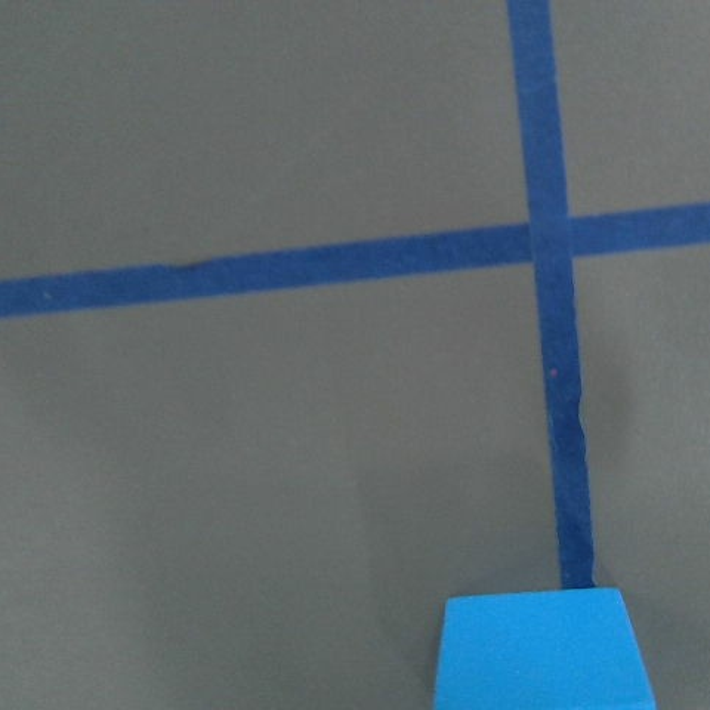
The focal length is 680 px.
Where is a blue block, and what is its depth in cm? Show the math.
Pixel: (587, 661)
Edges: (441, 649), (638, 649)
Size in pixels = 638 - 441 = 197 px
Actual size ~ 4.7 cm
Distance from the camera = focal length * actual size / size in pixels = 680 * 4.7 / 197 = 16.2 cm
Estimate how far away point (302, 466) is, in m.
0.191
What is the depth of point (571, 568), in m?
0.193
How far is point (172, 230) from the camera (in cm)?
17.9
